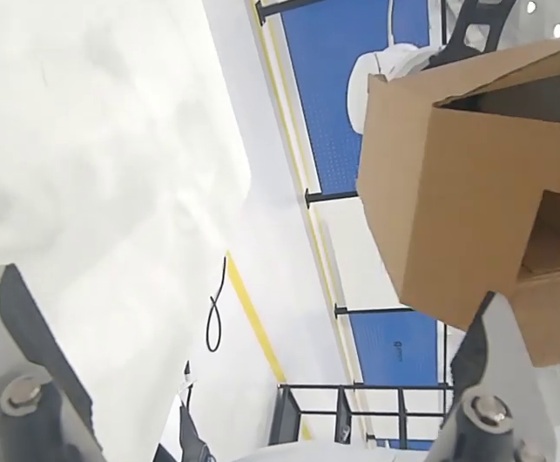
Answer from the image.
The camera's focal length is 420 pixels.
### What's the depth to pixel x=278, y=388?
253 cm

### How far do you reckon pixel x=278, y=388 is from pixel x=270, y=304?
53 cm

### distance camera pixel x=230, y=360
194 cm

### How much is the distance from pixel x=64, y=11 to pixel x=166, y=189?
18 cm

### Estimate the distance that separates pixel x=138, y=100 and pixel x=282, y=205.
264 cm

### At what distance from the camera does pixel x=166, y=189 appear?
44 cm

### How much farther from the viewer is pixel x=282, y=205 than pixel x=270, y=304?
50 cm

